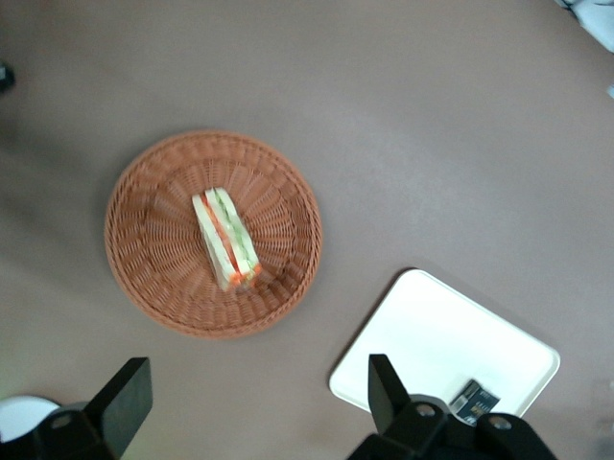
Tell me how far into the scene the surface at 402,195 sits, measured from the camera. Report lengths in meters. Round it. Estimated at 0.59 m.
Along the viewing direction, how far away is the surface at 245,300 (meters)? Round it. About 0.57 m.
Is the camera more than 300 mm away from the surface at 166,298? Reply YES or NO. YES
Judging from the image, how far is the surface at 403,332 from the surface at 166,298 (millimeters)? About 391 mm, straight-line.
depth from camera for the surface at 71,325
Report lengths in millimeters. 572 mm, roughly.
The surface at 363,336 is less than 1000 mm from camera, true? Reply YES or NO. YES
